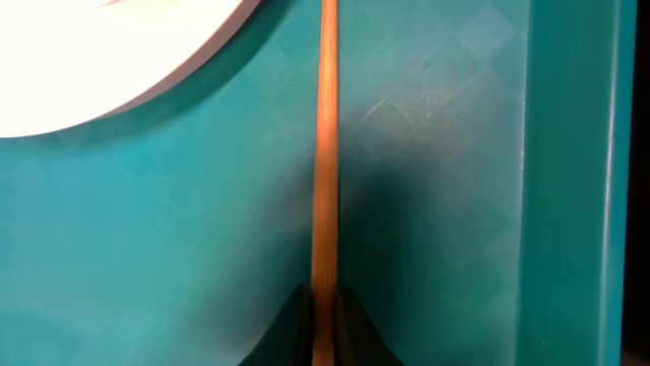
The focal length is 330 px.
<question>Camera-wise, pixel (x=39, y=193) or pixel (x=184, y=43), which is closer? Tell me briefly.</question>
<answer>Should be pixel (x=184, y=43).</answer>
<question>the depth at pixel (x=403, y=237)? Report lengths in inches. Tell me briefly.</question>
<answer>About 3.8 inches.</answer>
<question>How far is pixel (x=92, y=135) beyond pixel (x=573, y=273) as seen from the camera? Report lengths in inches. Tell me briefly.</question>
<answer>Something like 1.2 inches.</answer>
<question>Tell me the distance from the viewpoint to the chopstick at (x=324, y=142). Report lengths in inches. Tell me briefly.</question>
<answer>3.9 inches from the camera.</answer>
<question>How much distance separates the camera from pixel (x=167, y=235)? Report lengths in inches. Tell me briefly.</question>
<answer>Maybe 4.3 inches.</answer>
